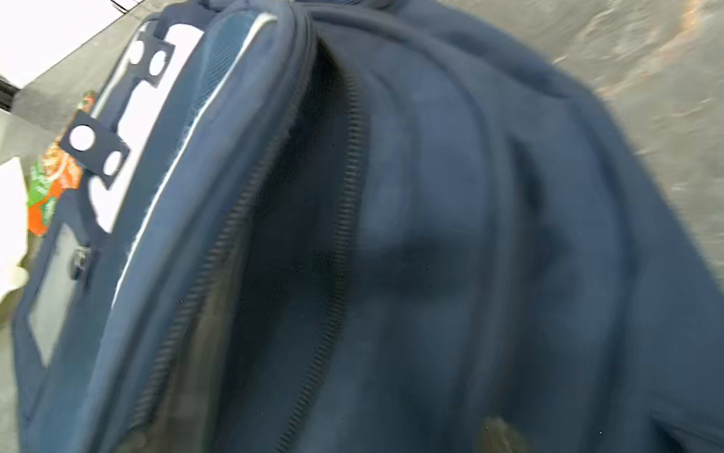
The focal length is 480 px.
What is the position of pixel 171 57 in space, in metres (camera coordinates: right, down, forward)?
(-0.107, -0.089, 0.248)

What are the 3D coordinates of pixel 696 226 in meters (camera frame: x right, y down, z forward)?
(0.141, -0.002, 0.217)

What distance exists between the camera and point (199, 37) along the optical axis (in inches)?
9.05

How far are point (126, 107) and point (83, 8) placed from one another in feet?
1.516

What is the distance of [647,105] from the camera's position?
238 mm

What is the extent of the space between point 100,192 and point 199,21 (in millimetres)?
107

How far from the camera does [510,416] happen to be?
6.04 inches

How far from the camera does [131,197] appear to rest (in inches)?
8.96

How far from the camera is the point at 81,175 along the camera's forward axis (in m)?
0.277

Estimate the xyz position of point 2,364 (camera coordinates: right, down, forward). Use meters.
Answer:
(-0.363, 0.128, 0.460)

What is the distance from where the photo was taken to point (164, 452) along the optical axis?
0.094 meters

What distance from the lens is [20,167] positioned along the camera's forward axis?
54.5cm

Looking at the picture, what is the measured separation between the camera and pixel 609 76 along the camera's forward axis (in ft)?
0.821

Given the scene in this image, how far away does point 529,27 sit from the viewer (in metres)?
0.279

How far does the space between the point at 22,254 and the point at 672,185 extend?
57.8cm
